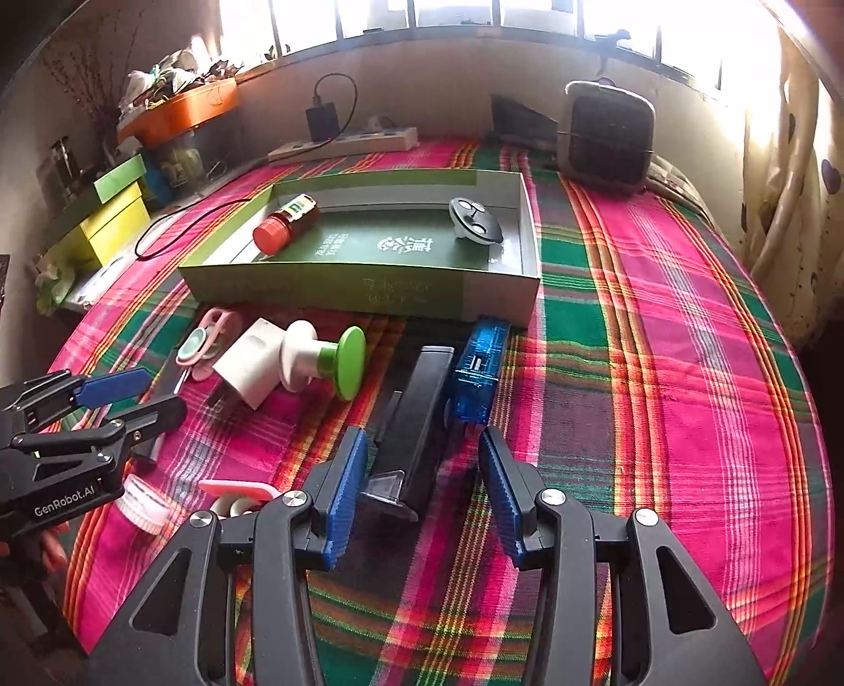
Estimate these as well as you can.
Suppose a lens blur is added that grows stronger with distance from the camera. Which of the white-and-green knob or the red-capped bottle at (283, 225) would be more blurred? The red-capped bottle
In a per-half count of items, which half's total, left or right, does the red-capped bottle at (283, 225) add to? Left
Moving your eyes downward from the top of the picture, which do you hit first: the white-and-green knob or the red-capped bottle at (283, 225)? The red-capped bottle
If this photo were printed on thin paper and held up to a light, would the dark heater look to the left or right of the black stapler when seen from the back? Left
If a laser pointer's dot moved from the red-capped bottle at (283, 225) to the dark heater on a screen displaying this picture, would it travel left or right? Right
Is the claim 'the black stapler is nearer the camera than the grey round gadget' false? No
